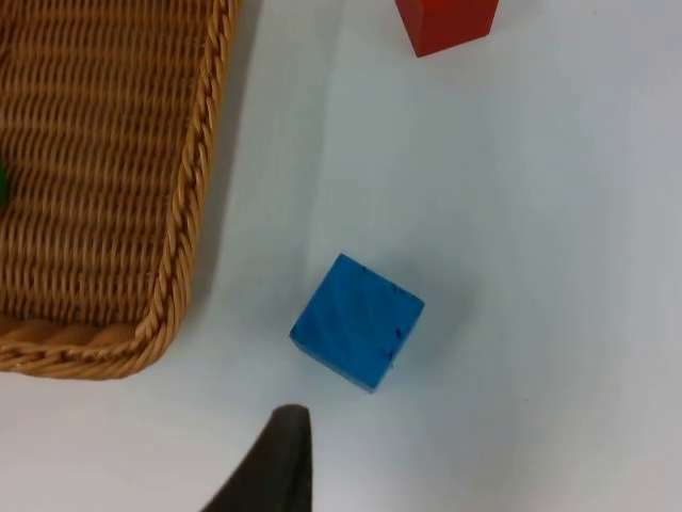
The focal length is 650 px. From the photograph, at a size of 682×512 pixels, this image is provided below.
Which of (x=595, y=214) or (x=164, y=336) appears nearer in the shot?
(x=164, y=336)

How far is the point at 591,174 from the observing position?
0.38 metres

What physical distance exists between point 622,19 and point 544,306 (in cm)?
19.1

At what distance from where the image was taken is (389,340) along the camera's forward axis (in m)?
0.31

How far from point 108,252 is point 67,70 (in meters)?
0.12

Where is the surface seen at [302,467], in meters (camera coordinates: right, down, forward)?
(-0.005, 0.027, 0.092)

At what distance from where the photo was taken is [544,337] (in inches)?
14.09

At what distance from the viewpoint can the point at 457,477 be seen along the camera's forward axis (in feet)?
1.12

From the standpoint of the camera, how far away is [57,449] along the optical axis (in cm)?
35.3

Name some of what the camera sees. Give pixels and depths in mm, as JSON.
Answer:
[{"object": "red cube", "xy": [448, 21], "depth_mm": 378}, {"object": "blue cube", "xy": [357, 320], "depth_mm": 316}]

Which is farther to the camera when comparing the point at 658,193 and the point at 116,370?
the point at 658,193

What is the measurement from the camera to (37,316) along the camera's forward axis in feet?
1.19

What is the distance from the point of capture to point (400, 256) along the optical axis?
0.37 m

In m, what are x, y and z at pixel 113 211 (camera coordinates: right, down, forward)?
(-0.129, -0.036, 0.374)

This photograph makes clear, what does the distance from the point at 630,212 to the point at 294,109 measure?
206mm

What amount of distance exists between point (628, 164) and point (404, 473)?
21.8cm

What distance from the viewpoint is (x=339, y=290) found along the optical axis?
320 millimetres

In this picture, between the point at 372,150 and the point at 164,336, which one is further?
the point at 372,150
